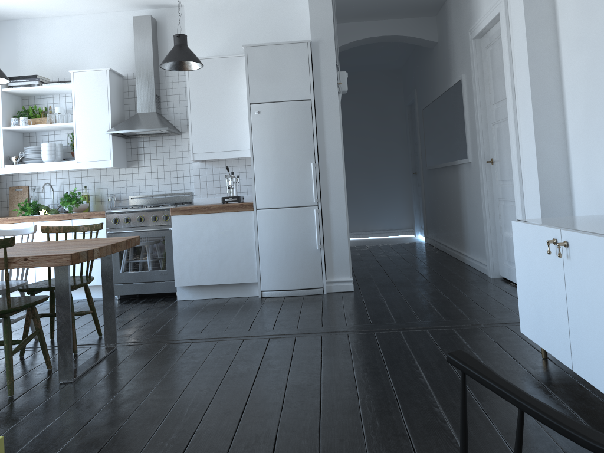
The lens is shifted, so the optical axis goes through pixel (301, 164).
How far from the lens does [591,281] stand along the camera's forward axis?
2037 millimetres

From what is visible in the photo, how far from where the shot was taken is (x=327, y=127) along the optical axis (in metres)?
4.92

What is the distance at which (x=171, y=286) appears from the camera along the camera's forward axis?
5.03 m

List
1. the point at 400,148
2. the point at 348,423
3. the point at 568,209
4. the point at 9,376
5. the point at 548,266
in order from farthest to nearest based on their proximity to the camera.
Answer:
the point at 400,148, the point at 568,209, the point at 9,376, the point at 548,266, the point at 348,423

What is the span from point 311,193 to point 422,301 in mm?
1367

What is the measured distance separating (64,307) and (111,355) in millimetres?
609

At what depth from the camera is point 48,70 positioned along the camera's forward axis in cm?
586

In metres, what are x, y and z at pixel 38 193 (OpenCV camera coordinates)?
(-2.94, 0.33, 5.80)

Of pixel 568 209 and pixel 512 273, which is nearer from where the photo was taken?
pixel 568 209

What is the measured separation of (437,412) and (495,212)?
3170 millimetres

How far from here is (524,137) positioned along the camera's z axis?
355 centimetres

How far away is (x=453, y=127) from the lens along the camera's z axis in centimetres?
614

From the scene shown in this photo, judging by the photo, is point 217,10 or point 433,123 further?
point 433,123

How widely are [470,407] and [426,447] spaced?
0.41m

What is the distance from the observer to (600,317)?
1991mm

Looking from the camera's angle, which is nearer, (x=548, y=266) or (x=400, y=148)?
(x=548, y=266)

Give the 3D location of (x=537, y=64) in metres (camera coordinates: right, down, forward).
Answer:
(1.54, -0.65, 3.40)

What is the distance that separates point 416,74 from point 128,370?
6.57 meters

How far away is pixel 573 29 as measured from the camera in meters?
3.18

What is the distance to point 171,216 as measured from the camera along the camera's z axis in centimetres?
488

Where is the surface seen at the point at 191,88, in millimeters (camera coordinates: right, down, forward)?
(-1111, -765, 5243)

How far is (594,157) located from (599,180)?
135 mm

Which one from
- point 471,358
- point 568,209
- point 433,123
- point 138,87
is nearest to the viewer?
point 471,358
